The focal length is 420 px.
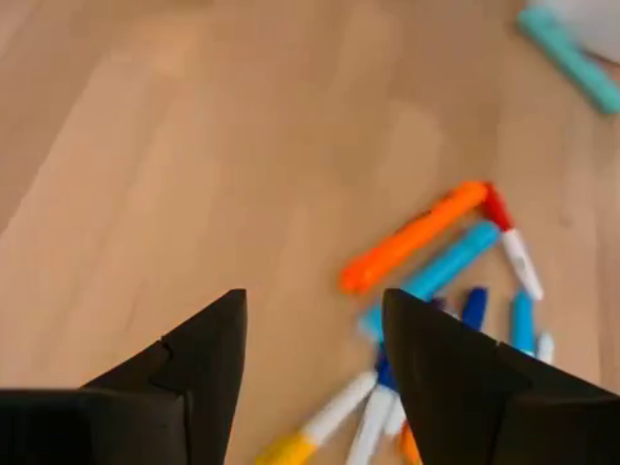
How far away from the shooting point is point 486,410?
0.064m

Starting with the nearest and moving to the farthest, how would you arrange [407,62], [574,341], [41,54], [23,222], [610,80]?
[23,222] → [41,54] → [574,341] → [407,62] → [610,80]

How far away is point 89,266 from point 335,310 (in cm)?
13.5

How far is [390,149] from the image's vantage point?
0.296 m

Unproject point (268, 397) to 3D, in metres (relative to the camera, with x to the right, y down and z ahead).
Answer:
(-0.022, 0.085, 0.214)

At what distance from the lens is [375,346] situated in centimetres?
24.3

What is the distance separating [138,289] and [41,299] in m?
0.046

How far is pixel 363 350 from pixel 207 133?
159 mm

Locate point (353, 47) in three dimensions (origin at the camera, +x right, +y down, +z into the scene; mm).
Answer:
(32, -139, 317)

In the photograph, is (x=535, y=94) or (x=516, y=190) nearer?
(x=516, y=190)

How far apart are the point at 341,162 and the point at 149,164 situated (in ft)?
0.399

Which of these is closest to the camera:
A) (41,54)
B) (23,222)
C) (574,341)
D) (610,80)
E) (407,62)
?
(23,222)

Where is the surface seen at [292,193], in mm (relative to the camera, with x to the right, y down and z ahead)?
(-11, -24, 259)

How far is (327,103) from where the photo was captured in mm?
292

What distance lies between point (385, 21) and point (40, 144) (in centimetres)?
26.7

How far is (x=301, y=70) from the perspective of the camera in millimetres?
295

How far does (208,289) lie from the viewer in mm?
223

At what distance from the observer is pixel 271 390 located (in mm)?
216

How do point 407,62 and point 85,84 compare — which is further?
point 407,62

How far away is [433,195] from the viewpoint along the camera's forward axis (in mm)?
294

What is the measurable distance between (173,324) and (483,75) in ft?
1.012

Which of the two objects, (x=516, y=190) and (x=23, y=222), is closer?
(x=23, y=222)

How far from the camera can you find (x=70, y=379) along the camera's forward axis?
188mm
